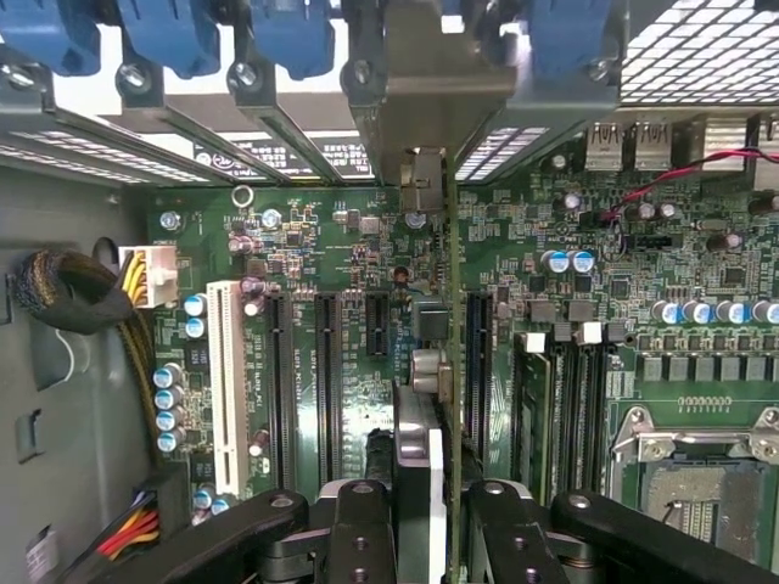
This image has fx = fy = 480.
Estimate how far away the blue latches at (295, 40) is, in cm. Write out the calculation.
Real size ≈ 1.2 cm
Edges: (255, 40), (335, 40)
Size in pixels = 335 - 255 = 80 px
Depth = focal length × real size / size in pixels = 480 × 1.2 / 80 = 7.2 cm
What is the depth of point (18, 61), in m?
0.08
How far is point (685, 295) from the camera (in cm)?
19.3
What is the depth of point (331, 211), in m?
0.19
